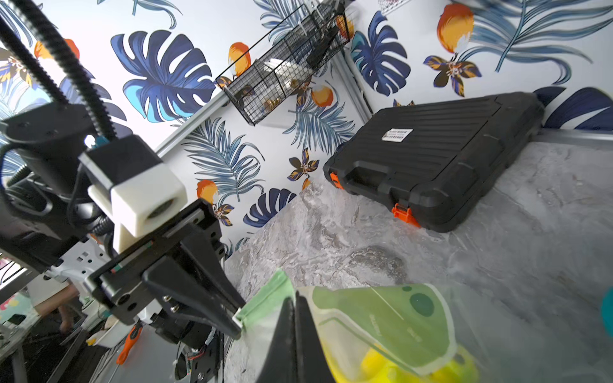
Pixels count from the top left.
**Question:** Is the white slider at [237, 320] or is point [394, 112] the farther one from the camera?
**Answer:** Point [394, 112].

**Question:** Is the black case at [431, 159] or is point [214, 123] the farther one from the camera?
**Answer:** Point [214, 123].

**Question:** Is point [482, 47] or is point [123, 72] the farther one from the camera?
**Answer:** Point [123, 72].

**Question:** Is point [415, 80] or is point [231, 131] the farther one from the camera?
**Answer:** Point [231, 131].

